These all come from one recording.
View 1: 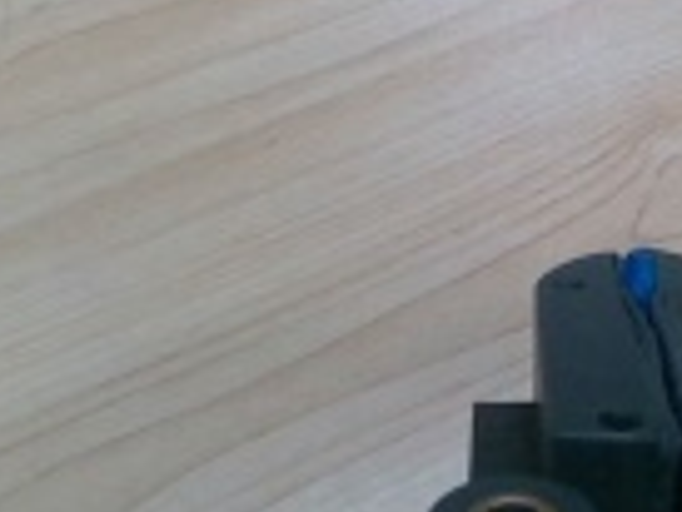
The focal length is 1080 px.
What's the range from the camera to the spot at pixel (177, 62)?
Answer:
0.206m.
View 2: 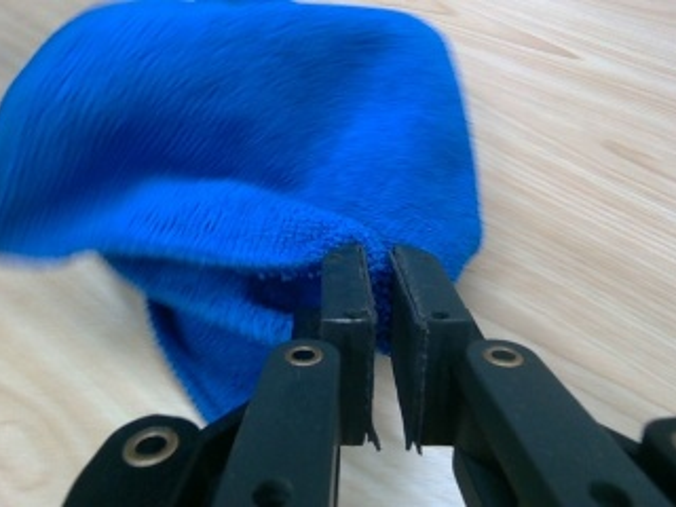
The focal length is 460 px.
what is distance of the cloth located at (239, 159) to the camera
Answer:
0.125m.
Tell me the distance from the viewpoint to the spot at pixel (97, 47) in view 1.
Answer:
0.209m.
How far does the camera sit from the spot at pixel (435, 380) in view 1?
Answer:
0.169m.
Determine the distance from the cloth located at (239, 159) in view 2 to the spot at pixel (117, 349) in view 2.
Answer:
0.077m.
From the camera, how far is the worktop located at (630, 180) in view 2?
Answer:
0.184m.
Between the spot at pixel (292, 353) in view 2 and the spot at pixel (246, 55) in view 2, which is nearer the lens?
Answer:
The spot at pixel (292, 353) in view 2.
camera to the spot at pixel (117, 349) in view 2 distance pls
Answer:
0.149m.
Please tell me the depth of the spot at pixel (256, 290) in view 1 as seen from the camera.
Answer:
0.180m.
